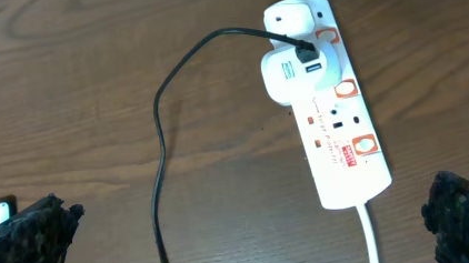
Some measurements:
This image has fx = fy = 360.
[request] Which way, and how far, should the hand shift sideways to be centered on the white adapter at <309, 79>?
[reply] Right by 6.5 centimeters.
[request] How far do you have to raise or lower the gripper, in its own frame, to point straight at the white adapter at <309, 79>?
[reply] Down by 5.6 centimeters.
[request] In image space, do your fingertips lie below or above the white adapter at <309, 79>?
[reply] Below.
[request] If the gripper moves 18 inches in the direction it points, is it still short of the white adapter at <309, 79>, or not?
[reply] Nope.
